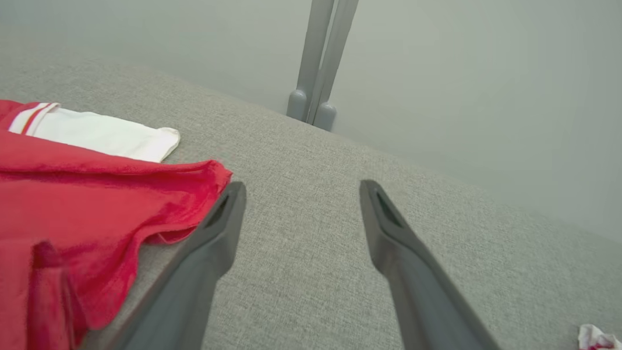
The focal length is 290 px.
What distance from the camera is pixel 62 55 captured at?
32.2 cm

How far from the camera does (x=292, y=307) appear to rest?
0.179 meters

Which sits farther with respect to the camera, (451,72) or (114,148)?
(451,72)

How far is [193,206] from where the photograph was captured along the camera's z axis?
20.1 centimetres

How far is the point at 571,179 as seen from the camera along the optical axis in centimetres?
55.3

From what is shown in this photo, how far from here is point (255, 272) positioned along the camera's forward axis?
188 mm

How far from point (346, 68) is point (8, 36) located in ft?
1.687

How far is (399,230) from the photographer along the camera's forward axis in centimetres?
8.4

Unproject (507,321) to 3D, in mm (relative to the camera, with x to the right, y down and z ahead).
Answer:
(139, 104, 211)

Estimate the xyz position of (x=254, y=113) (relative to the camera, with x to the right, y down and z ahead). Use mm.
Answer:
(-65, -71, 325)

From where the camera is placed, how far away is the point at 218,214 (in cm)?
9.2

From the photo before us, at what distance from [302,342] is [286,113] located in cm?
55.8

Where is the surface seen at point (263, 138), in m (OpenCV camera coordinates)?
(-0.049, -0.037, 0.291)

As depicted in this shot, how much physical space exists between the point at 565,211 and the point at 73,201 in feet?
2.593

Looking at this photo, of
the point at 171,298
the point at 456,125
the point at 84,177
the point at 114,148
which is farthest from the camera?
the point at 456,125

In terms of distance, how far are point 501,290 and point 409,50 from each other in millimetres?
404

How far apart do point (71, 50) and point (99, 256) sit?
1.092 ft

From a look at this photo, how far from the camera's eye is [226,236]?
0.277 feet

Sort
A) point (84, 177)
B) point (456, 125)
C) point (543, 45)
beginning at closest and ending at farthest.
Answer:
point (84, 177) < point (543, 45) < point (456, 125)

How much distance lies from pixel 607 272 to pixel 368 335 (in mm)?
265

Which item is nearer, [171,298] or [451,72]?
[171,298]

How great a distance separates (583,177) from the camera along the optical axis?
54.4cm
